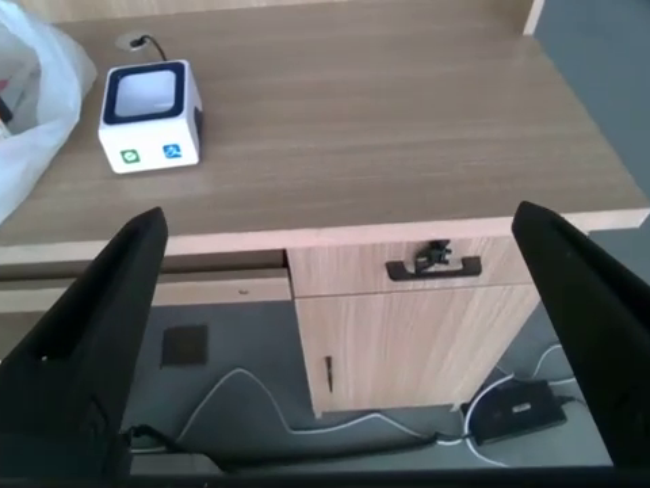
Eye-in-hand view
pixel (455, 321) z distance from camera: 25.8 in
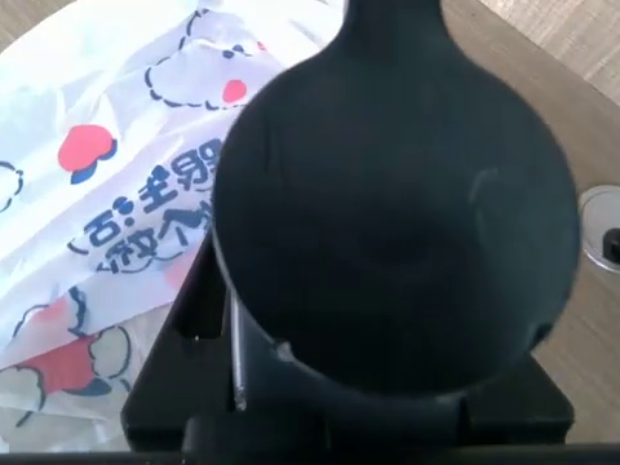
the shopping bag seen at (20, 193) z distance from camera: 6.8 in
